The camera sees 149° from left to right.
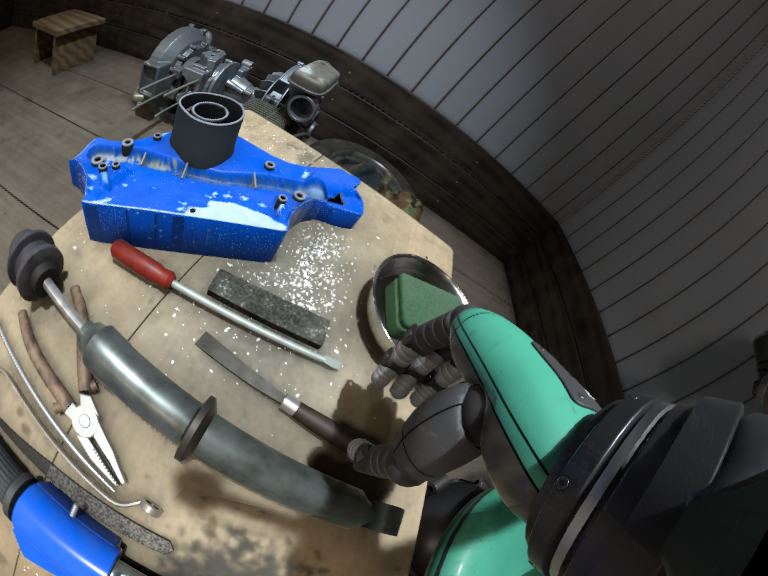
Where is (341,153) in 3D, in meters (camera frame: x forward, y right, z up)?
(0.858, -0.134, 0.425)

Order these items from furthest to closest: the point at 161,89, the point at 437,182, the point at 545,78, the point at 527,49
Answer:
the point at 437,182 > the point at 545,78 > the point at 527,49 > the point at 161,89

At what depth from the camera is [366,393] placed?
26.5 cm

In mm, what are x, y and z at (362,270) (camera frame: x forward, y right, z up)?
(346, -25, 21)

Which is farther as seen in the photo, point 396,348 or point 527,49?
point 527,49

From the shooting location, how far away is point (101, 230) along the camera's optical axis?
0.163 metres

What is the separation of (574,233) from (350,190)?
3.588 ft

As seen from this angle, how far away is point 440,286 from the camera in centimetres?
37.5

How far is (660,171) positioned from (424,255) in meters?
1.113

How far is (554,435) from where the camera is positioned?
6.0cm

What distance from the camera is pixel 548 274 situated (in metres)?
1.067

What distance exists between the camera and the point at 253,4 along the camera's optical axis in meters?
0.573

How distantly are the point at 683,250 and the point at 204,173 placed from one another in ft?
3.888

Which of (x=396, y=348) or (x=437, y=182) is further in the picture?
(x=437, y=182)

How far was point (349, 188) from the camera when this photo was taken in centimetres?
35.0

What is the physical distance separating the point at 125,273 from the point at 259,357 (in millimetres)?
141

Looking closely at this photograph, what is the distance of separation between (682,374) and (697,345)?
0.092m

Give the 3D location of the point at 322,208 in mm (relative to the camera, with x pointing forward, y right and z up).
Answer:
(329, -72, 93)

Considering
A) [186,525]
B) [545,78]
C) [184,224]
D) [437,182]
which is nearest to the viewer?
[186,525]

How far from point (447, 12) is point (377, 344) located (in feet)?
3.137

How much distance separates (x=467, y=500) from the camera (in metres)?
0.354

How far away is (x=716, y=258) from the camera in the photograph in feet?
1.522

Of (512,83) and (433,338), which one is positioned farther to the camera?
(512,83)
